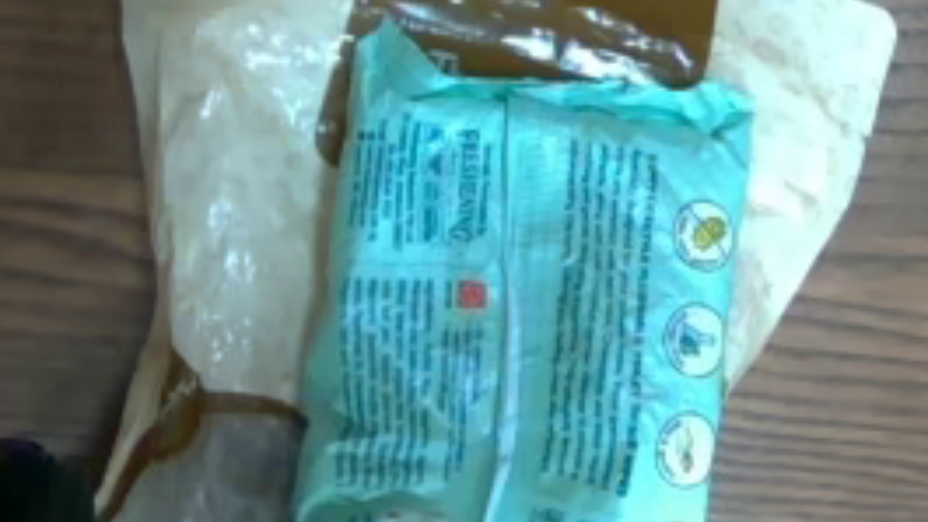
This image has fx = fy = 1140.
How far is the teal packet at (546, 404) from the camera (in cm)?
20.2
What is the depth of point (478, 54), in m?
0.22
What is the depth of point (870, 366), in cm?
26.2
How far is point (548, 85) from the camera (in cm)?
21.2
